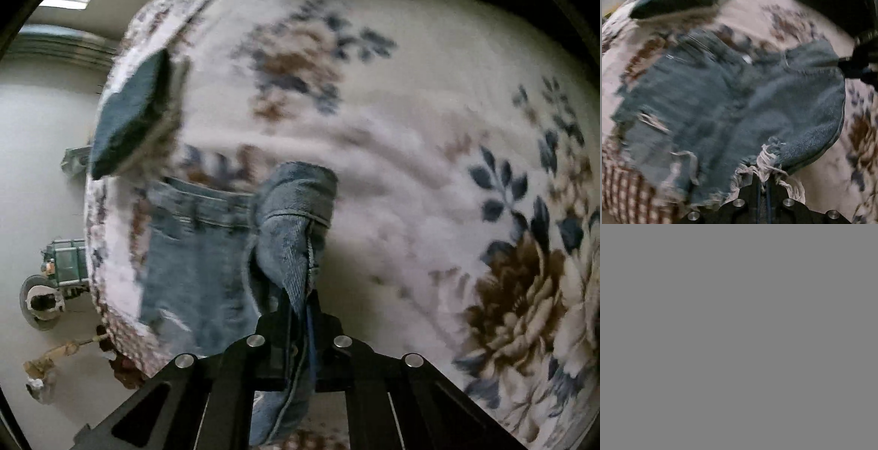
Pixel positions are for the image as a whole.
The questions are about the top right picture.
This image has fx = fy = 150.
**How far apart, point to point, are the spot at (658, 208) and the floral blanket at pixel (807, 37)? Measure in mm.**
787

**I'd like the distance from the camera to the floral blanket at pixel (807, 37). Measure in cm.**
50.7

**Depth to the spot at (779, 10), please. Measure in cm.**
56.2

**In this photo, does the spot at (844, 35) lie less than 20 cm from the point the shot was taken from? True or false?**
false

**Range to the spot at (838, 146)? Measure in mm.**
357

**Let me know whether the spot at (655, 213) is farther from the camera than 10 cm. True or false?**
true

